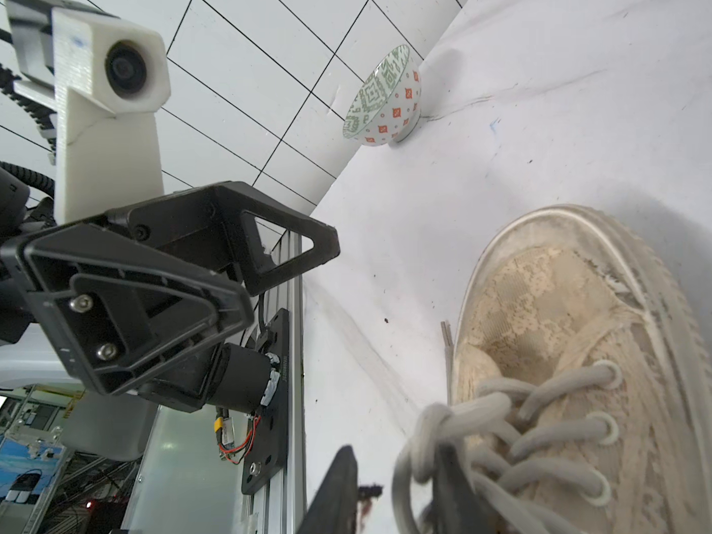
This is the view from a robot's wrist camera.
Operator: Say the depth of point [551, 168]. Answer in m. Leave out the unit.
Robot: 0.212
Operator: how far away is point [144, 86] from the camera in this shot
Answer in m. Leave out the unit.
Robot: 0.165
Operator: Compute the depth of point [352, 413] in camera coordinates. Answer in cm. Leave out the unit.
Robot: 27.7
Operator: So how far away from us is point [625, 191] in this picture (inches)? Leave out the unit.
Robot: 6.5
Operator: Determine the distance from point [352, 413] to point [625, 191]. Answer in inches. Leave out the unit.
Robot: 9.2
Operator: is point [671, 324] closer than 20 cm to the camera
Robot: Yes.
